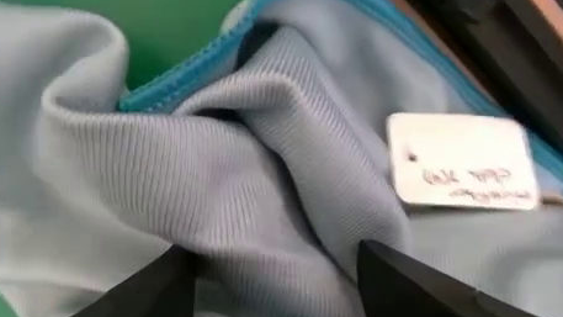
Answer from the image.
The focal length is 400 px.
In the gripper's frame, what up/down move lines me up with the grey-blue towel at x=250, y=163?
1.1 in up
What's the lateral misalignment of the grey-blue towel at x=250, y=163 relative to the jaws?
0.3 in to the left
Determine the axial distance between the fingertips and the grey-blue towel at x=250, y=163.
0.3 in
